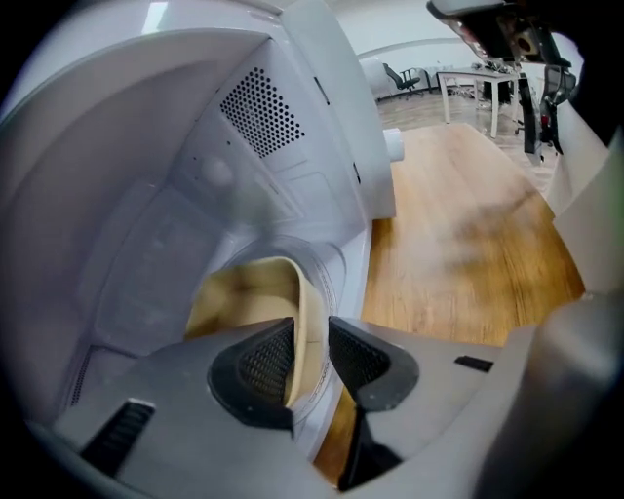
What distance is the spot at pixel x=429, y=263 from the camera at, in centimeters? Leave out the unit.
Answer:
14.3
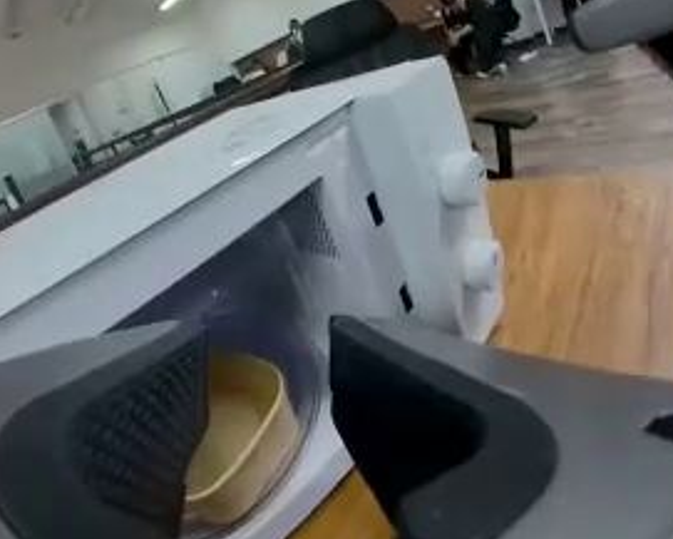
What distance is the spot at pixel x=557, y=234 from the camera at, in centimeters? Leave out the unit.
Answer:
42.5
